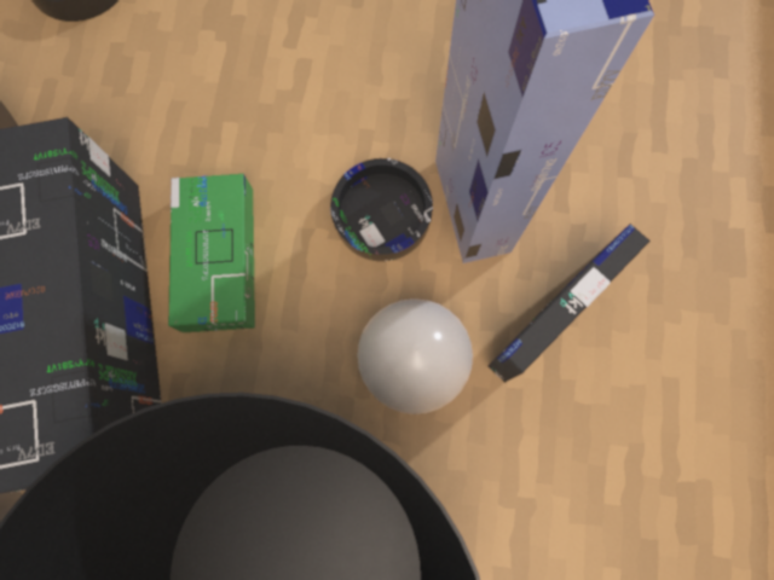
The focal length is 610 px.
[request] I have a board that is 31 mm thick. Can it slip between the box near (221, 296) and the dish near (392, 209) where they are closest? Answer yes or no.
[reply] yes
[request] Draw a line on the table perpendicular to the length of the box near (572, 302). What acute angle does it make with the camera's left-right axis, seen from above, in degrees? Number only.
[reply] 50
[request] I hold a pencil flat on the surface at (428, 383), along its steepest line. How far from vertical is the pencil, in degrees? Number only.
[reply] 54
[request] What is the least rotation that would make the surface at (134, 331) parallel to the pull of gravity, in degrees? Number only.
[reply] 0
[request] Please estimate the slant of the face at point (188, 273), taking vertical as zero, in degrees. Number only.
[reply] 90
